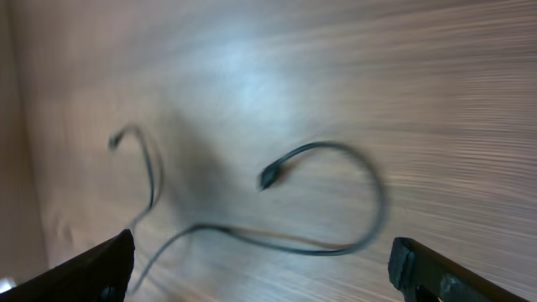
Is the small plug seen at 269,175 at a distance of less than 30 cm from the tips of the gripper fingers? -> Yes.
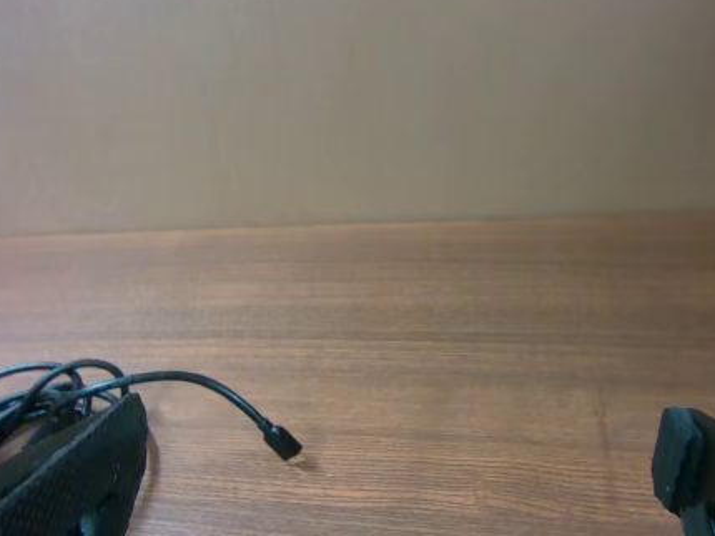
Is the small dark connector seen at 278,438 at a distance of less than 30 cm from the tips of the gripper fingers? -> Yes.
